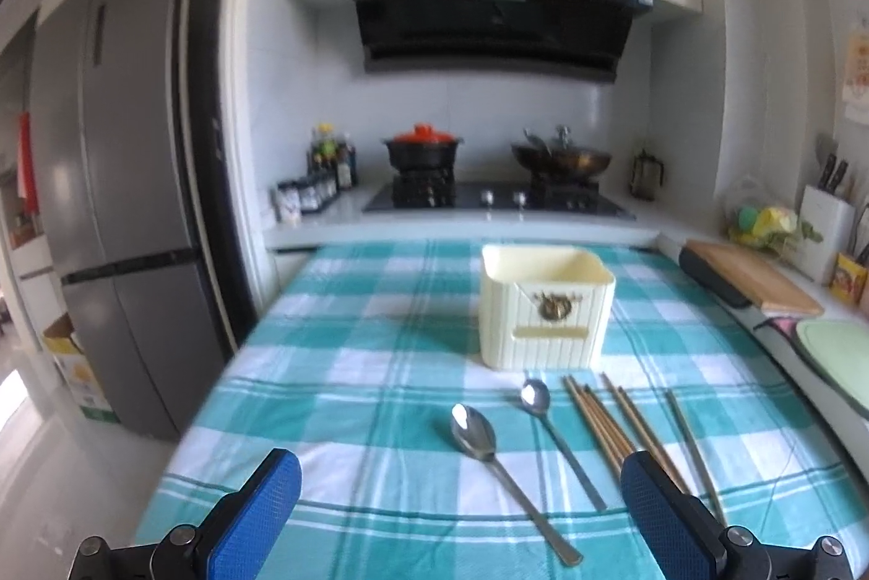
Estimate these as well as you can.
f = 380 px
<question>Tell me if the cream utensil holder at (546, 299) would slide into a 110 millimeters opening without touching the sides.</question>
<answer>no</answer>
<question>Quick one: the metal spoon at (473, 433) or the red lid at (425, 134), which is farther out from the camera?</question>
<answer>the red lid</answer>
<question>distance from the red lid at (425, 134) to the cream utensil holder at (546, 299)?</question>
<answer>about 812 millimeters</answer>
